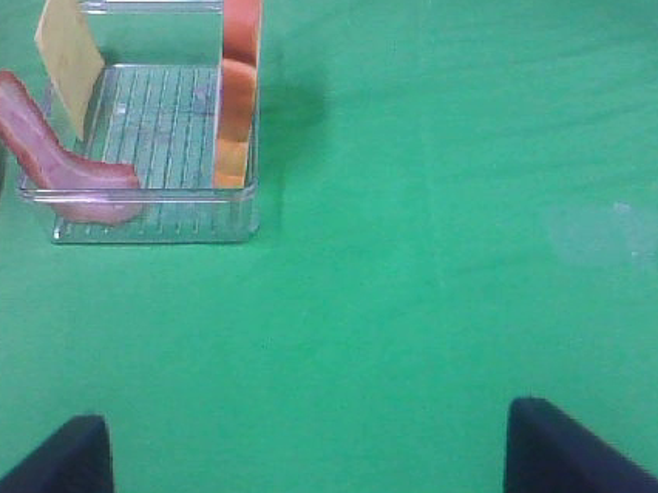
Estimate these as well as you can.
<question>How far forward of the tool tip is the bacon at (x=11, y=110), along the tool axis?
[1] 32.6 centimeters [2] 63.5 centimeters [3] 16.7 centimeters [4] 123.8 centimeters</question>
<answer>1</answer>
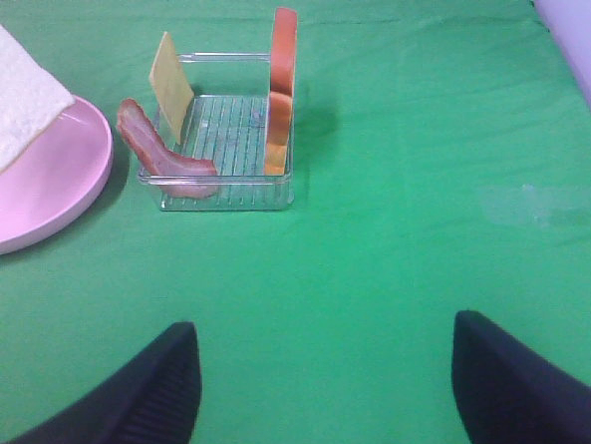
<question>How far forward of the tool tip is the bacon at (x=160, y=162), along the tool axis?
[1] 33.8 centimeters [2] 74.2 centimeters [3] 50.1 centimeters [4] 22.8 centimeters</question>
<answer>1</answer>
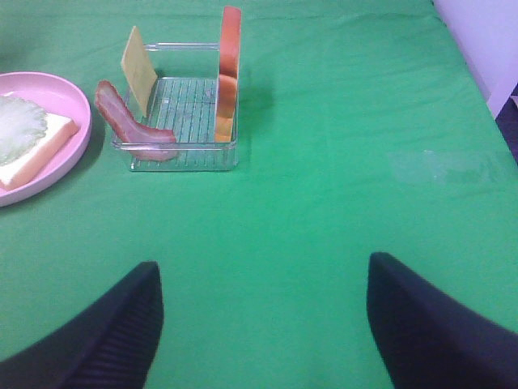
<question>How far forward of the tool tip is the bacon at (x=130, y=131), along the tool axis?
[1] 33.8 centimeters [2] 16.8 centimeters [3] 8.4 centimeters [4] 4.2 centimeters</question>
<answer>1</answer>
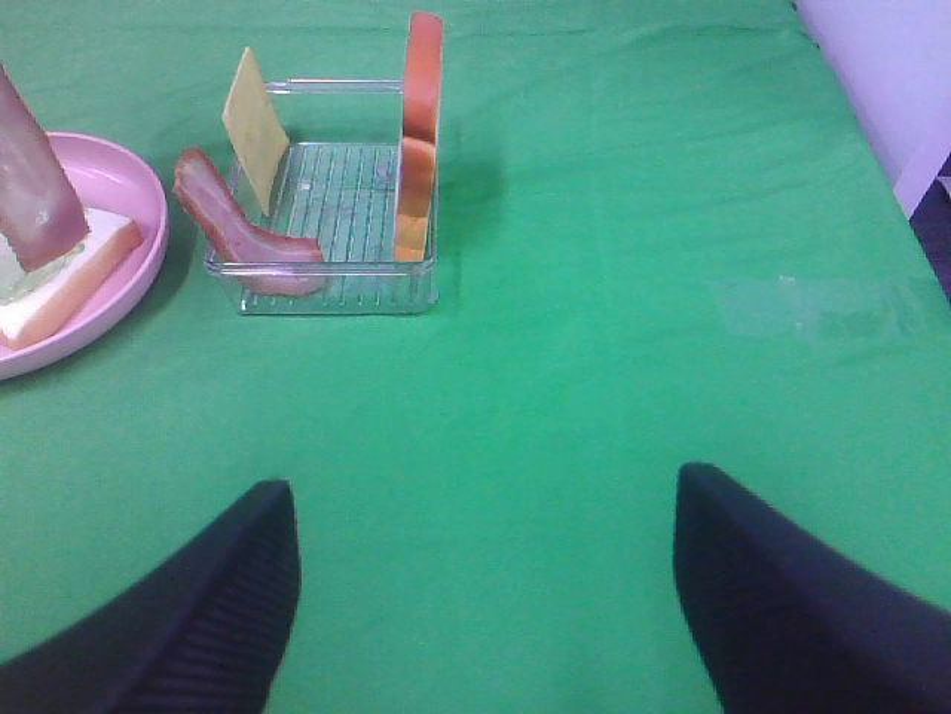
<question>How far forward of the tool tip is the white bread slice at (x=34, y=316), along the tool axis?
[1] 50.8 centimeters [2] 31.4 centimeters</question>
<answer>2</answer>
